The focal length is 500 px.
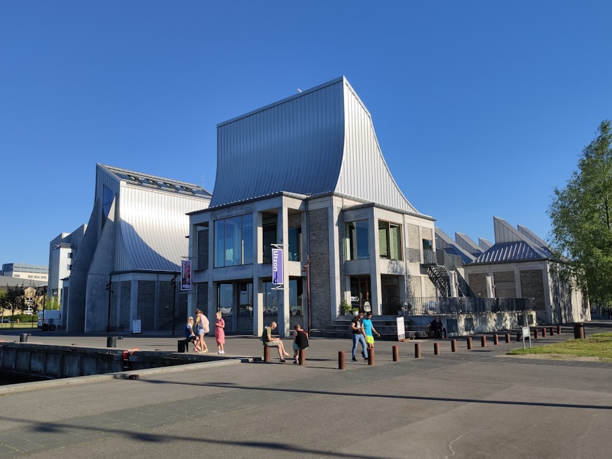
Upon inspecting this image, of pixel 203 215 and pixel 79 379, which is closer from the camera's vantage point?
pixel 79 379

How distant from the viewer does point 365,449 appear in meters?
6.84

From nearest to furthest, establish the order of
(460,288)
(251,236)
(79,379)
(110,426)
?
(110,426) < (79,379) < (251,236) < (460,288)

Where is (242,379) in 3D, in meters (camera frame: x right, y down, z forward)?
(-1.70, 4.06, 13.33)

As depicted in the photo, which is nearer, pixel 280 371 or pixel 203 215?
pixel 280 371

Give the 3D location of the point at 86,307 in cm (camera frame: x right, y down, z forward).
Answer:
(-2164, 771, 4851)

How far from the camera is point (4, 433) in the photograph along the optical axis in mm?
7740

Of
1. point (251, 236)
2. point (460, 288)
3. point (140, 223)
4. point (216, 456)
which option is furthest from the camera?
point (140, 223)

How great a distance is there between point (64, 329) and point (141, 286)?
12.2 m

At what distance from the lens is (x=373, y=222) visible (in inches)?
1324

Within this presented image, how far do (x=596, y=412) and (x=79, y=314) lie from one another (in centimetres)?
5103

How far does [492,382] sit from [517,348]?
10168 millimetres

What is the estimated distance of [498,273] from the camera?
172ft

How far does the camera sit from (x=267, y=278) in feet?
117

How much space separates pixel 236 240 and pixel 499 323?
19900mm

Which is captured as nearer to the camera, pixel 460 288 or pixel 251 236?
pixel 251 236

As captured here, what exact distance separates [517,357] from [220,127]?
121ft

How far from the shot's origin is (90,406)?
9916 mm

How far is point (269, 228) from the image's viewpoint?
38.5 metres

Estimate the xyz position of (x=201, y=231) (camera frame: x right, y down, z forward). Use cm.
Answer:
(-877, 17, 4157)

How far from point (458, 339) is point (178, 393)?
20.5 meters

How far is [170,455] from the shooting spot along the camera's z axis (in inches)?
258

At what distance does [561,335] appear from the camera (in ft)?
98.5
